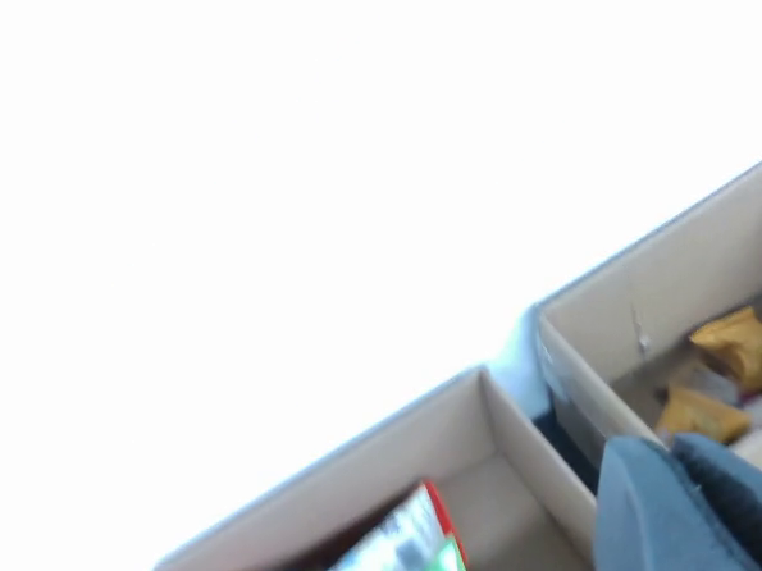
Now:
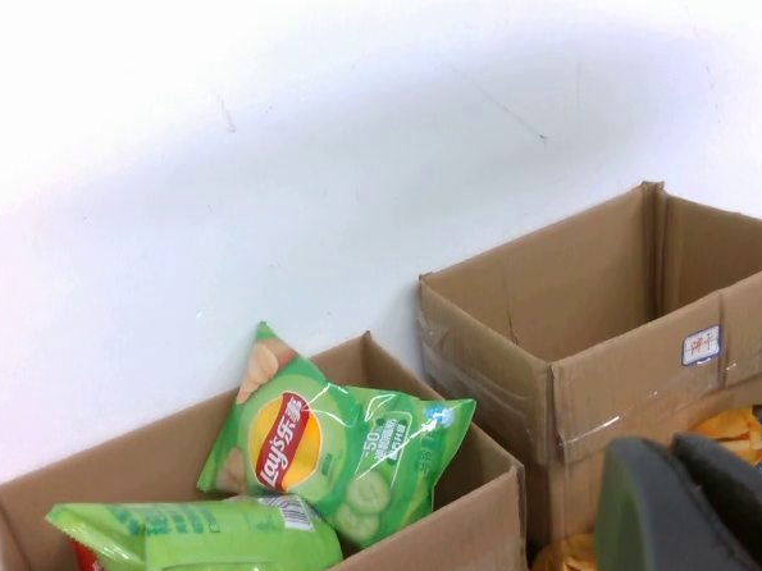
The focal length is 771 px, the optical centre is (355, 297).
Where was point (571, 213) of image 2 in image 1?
[708, 191]
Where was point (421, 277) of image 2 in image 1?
[539, 307]
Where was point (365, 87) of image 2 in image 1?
[475, 159]
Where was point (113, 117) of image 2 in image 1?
[206, 281]
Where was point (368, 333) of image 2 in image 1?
[484, 369]
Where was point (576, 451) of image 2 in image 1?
hidden
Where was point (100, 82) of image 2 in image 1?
[187, 256]
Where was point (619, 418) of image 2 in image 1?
hidden
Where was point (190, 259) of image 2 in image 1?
[301, 363]
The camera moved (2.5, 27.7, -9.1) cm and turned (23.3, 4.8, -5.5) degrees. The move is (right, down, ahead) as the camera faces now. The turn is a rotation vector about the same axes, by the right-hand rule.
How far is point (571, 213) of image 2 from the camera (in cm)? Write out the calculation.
In image 1: (708, 191)
Lens distortion: small
With the camera's turn undone = (708, 191) rotated by (-23.3, -4.8, 5.5) degrees = (636, 540)
Shift in y = 540 - 213 = 327 px
Pixels from centre = 540 - 297 = 243 px
Depth = (focal length * move down - pixels from centre * move ahead) / shift = (771 * 27.7 - 243 * (-9.1)) / 327 = (21356.7 - (-2211.3)) / 327 = 23568 / 327 = 72.1 cm
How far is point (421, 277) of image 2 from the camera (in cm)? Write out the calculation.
In image 1: (539, 307)
Lens distortion: small
With the camera's turn undone = (539, 307) rotated by (-23.3, -4.8, 5.5) degrees = (468, 654)
Shift in y = 654 - 277 = 377 px
Pixels from centre = 654 - 297 = 357 px
Depth = (focal length * move down - pixels from centre * move ahead) / shift = (771 * 27.7 - 357 * (-9.1)) / 377 = (21356.7 - (-3248.7)) / 377 = 24605.4 / 377 = 65.3 cm
